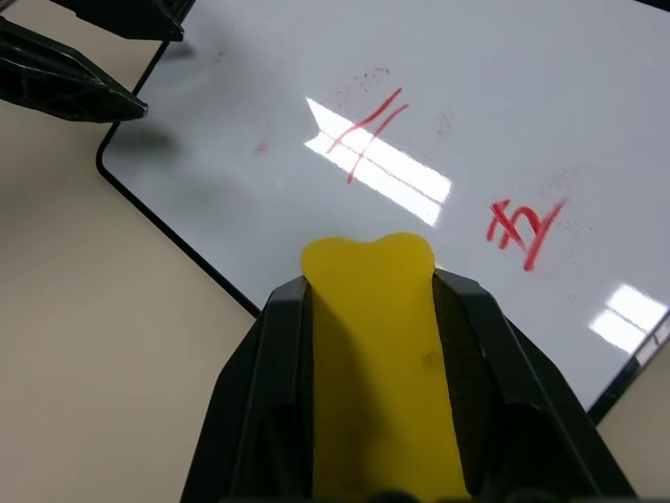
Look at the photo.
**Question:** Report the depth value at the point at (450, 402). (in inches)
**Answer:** I'd say 3.3 in.

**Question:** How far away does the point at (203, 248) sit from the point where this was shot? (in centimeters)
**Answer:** 20.0 cm, roughly.

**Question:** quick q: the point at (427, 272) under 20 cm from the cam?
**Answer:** Yes.

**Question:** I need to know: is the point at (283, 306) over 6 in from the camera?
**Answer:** No.

